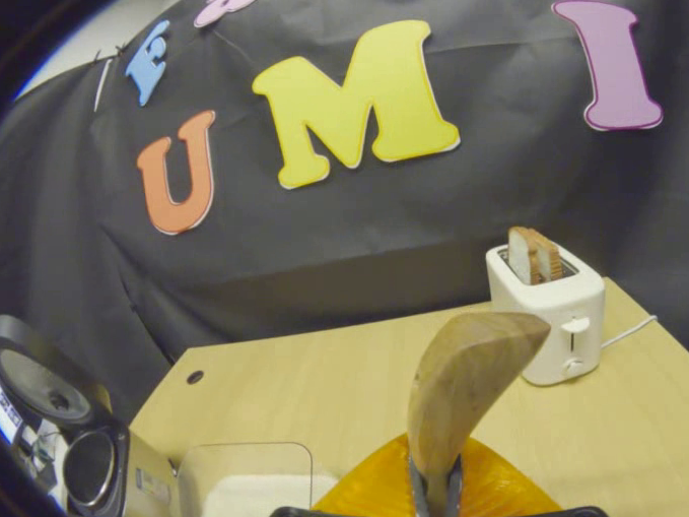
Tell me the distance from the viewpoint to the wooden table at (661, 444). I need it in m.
0.176 m
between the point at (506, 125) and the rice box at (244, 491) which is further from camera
the point at (506, 125)
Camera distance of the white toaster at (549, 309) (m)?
0.305 m
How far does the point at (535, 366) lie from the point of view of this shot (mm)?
338 mm
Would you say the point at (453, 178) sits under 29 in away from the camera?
yes
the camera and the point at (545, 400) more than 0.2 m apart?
yes
